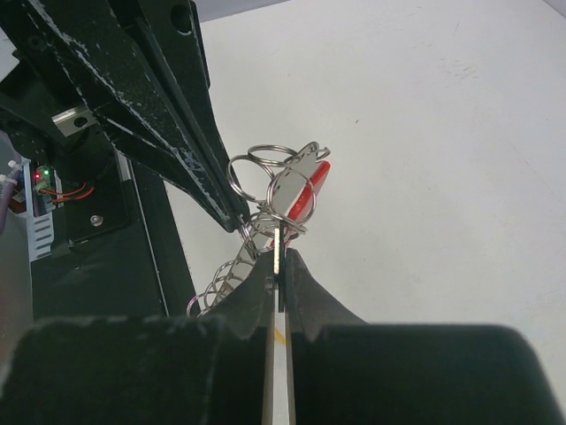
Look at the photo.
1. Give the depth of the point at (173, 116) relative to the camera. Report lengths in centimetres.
12.9 cm.
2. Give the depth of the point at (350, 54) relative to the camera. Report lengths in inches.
21.3 in.
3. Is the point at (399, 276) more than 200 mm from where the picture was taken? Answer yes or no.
Yes.
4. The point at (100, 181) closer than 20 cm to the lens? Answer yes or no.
No.
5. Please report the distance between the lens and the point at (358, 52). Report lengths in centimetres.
54.3 cm.
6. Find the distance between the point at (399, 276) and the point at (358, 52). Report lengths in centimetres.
36.5 cm.
